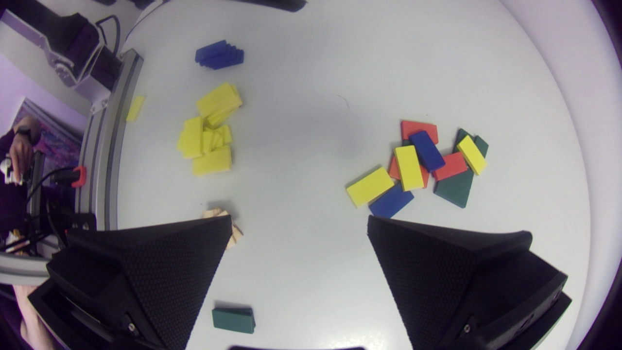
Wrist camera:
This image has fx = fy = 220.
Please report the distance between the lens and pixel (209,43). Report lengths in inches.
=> 11.0
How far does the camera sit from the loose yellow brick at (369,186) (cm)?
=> 19.7
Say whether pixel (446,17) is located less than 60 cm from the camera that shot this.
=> yes
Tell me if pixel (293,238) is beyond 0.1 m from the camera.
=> yes
